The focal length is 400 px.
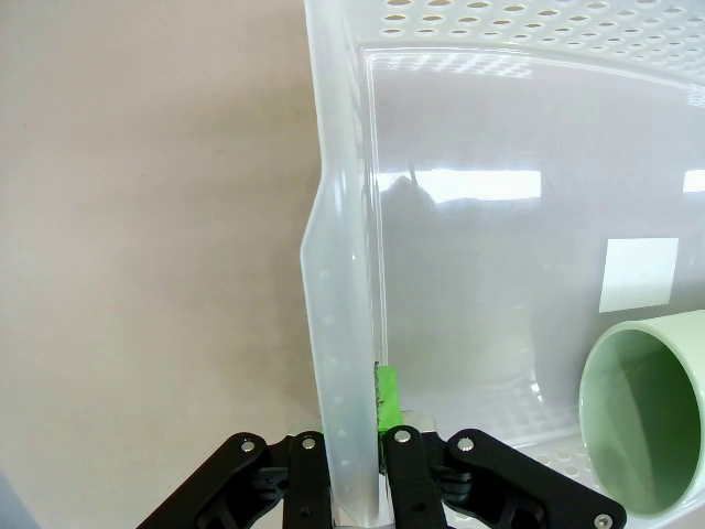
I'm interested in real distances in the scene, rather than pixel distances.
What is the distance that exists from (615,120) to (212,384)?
23.0 cm

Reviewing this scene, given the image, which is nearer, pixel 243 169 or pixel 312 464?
pixel 312 464

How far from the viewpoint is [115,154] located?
0.145m

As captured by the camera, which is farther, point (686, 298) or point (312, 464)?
point (686, 298)

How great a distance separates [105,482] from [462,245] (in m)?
0.239

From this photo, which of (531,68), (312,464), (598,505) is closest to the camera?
(598,505)

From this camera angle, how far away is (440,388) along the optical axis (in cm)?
18.0

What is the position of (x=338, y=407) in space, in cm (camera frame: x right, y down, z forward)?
(-0.1, 3.2, 9.1)

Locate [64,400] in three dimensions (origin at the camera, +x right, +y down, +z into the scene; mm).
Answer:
(-150, 69, 171)

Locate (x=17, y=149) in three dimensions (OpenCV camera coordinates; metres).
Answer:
(-0.155, -0.059, 0.137)

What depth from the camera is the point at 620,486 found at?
0.147 metres

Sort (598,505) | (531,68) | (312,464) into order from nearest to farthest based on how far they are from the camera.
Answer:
1. (598,505)
2. (312,464)
3. (531,68)

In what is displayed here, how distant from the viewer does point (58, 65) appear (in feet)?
0.429

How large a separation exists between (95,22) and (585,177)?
0.763 ft

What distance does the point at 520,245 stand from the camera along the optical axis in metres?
0.163

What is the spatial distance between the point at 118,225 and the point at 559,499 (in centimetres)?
18.1

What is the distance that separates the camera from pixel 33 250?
5.83 inches

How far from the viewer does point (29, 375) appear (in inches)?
6.49

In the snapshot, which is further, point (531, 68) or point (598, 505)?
point (531, 68)

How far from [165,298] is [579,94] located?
0.678 feet

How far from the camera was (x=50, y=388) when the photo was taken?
168 millimetres

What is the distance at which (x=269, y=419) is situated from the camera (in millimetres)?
185

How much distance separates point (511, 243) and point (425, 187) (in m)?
0.046
